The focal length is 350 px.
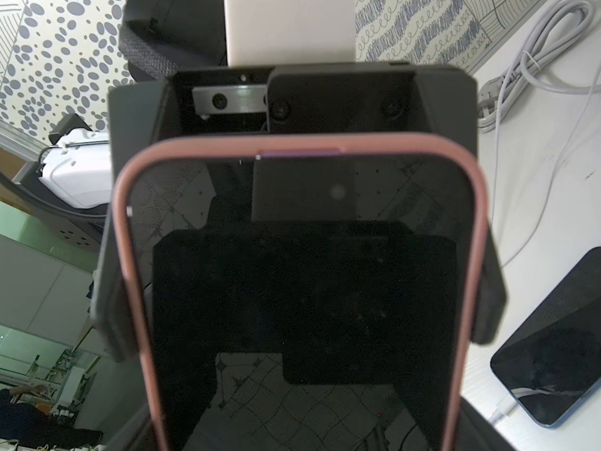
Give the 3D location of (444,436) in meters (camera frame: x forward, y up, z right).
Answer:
(0.081, -0.046, 0.033)

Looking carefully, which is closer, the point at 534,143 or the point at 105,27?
the point at 534,143

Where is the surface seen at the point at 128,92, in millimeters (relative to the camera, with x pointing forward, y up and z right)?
(107, 38, -53)

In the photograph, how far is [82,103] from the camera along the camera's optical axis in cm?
64.4

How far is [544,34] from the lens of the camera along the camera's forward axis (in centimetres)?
44.3

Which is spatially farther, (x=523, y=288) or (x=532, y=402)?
(x=523, y=288)

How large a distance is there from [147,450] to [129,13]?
0.599 ft

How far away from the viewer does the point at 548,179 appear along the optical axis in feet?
1.27

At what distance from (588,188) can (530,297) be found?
0.393 ft

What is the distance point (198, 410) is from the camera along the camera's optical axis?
83 mm

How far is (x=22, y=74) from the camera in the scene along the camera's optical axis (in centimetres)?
61.0

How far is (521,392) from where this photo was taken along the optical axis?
31.4 centimetres

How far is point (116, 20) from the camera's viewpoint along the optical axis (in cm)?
56.5

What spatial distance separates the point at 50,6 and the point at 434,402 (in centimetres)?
73.0

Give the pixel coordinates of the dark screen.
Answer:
(302, 292)

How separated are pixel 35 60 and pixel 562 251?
2.665 ft

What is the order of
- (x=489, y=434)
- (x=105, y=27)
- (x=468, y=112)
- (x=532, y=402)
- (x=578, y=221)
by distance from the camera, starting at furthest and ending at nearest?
(x=105, y=27)
(x=578, y=221)
(x=532, y=402)
(x=468, y=112)
(x=489, y=434)

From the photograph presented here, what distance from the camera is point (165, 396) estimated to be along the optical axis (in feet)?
0.27
